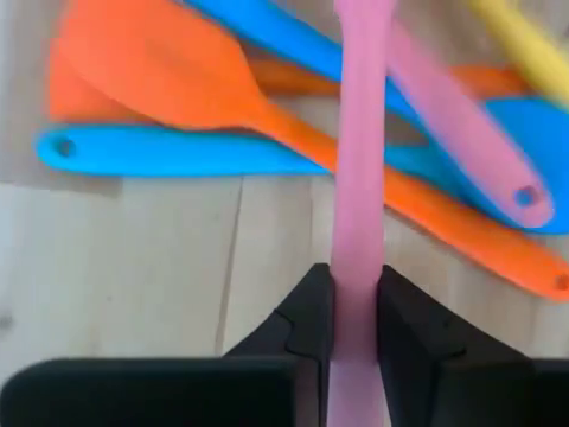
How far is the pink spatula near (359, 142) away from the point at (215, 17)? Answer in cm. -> 7.4
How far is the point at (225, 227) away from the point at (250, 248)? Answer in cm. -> 1.2
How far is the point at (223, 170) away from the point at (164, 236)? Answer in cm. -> 3.3
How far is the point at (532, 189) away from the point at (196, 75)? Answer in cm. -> 11.7
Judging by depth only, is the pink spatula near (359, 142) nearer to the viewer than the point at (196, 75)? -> Yes
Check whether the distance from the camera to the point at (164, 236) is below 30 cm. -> Yes
